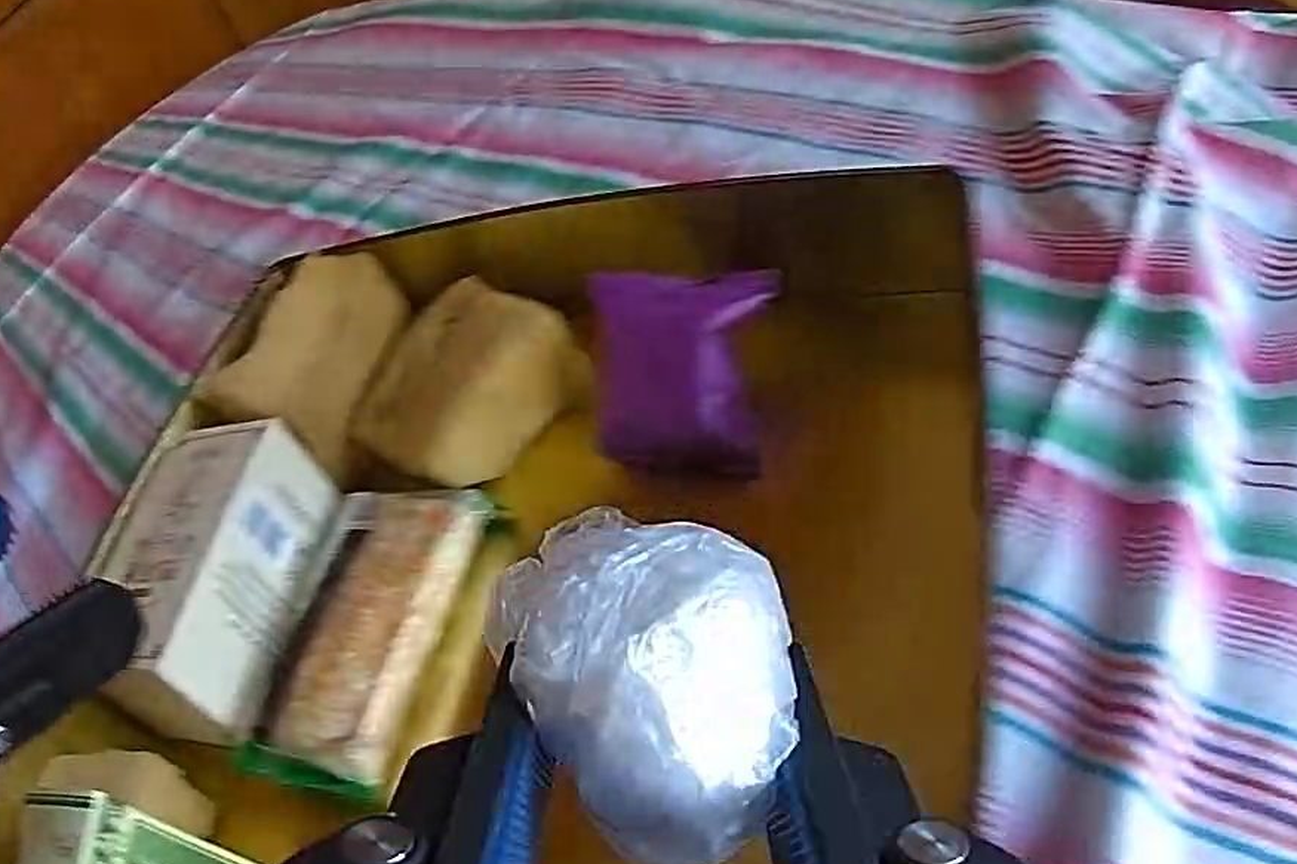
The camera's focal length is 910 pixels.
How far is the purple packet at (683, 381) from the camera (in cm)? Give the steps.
Physical size ≈ 5.7 cm
Endpoints: (683, 277), (683, 470)
Size in pixels = 470 - 277 = 193 px
Distance from the camera = focal length · physical size / size in pixels = 910 · 5.7 / 193 = 26.9 cm
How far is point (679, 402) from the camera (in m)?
0.26
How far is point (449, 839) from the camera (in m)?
0.08
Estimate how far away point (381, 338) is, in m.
0.33
